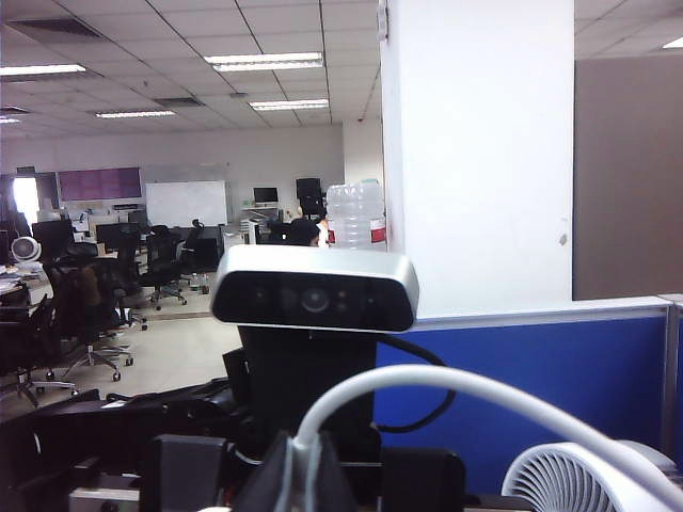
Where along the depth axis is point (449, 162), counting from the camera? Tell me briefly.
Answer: Approximately 5.1ft.
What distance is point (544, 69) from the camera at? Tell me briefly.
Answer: 5.1ft, roughly.
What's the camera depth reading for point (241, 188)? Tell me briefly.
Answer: It's about 17.3ft away.
